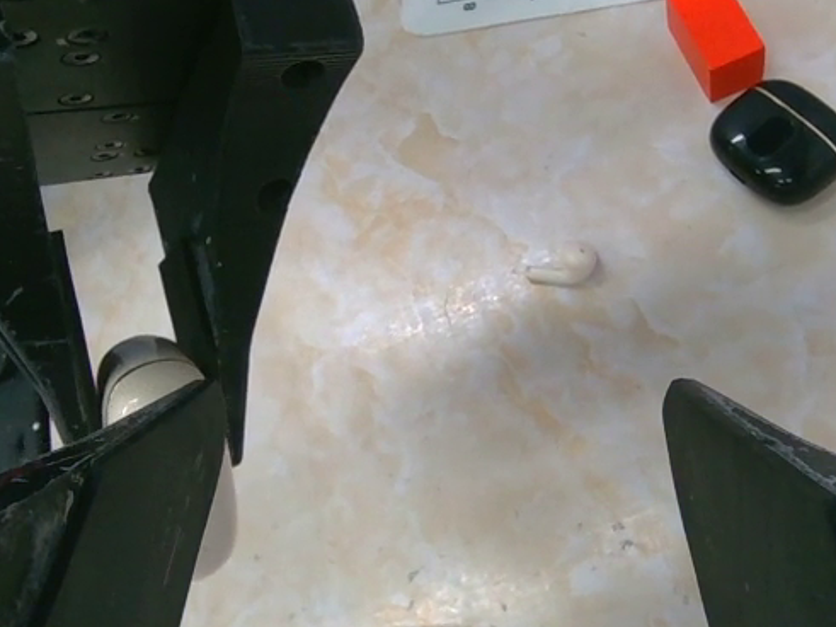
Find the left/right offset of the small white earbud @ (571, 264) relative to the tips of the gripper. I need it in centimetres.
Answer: 5.1 centimetres right.
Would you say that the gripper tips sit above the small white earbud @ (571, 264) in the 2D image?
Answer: No.
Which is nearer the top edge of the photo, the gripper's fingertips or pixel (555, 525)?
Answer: The gripper's fingertips.
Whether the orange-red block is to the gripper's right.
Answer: Yes.
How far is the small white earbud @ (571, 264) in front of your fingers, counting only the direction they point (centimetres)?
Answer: Approximately 13.6 centimetres.
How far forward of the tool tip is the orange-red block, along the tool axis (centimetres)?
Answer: Approximately 21.6 centimetres.
